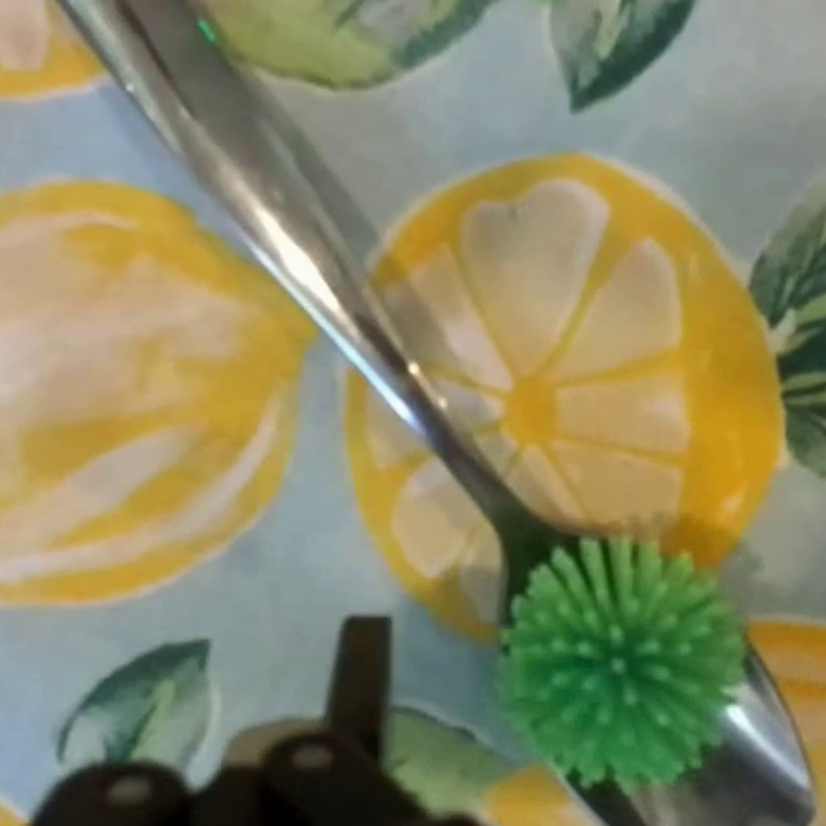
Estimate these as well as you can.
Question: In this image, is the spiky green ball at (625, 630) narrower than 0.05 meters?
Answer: Yes.

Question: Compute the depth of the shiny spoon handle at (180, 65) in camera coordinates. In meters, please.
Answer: 0.170 meters.

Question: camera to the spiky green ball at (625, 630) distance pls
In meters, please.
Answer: 0.167 meters.

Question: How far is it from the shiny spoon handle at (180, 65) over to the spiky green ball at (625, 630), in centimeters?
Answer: 11.0 centimeters.

